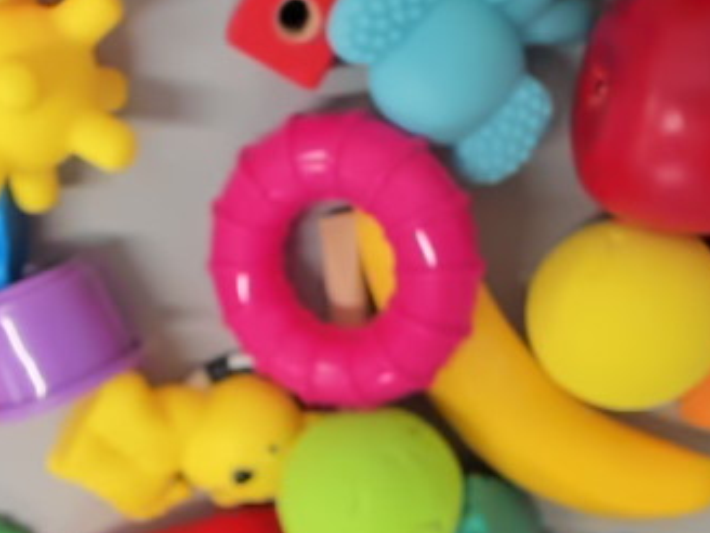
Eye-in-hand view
What is the distance between the yellow duck near (x=185, y=445) and the banana near (x=563, y=445), measured point to point? Answer in metres. Answer: 0.131 m
Find the depth of the spot at pixel (x=566, y=189). Answer in metres. Answer: 0.379 m
distance from camera to the yellow duck near (x=185, y=445)? Answer in metres. Answer: 0.368 m
How far is the banana near (x=563, y=445) from me, looking through this camera? Answer in metres. Answer: 0.371 m
At what distance from the camera does the spot at pixel (x=254, y=440) appear? Answer in metres. Answer: 0.364 m
From the camera, how far is the spot at pixel (x=193, y=24)? Answer in metres. Answer: 0.356 m
